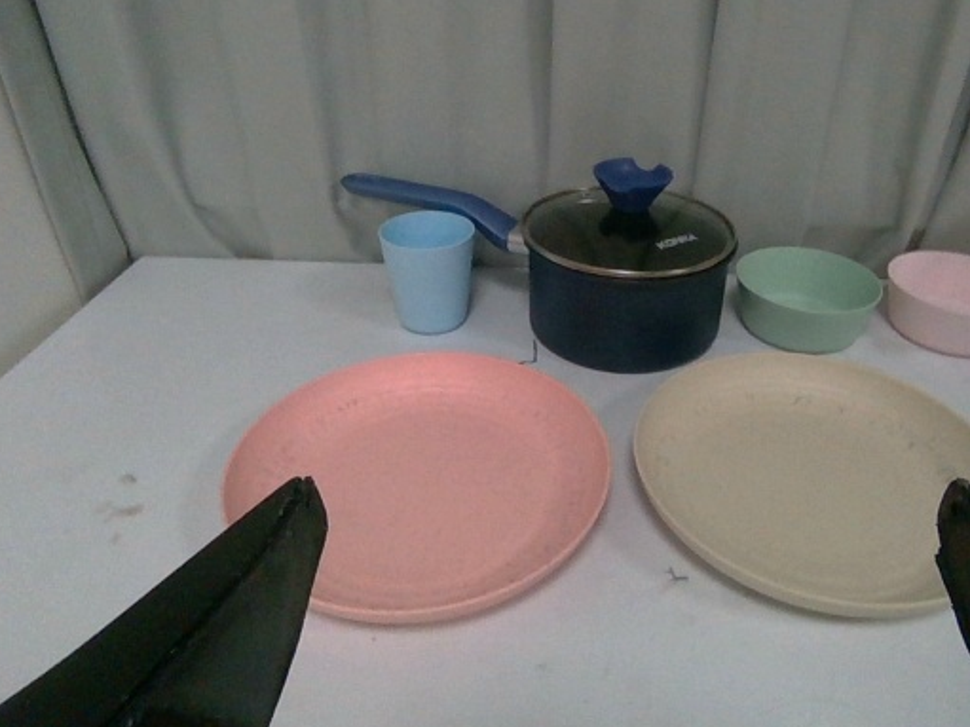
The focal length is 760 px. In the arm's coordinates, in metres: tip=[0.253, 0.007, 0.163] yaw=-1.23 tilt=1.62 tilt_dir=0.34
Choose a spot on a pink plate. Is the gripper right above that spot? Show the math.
Pink plate: at (418, 483)
Going straight down, the gripper lands: below the picture
Offset right in the picture ≈ -0.077 m
Offset up in the picture ≈ 0.295 m
Picture right, in the arm's axes = (cos(yaw), sin(yaw)) = (cos(-1.23), sin(-1.23)) = (0.334, -0.942)
Picture up, in the arm's axes = (-sin(yaw), cos(yaw)) = (0.942, 0.334)
Move = offset right · picture right + offset up · picture up = -0.077 · (0.334, -0.942) + 0.295 · (0.942, 0.334) = (0.252, 0.171) m
New position = tip + move = (0.253, 0.007) + (0.252, 0.171) = (0.505, 0.178) m
Length of the move = √(0.252² + 0.171²) = 0.305 m
Lined up (within 0.02 m)? 0.305 ≥ 0.02, so no
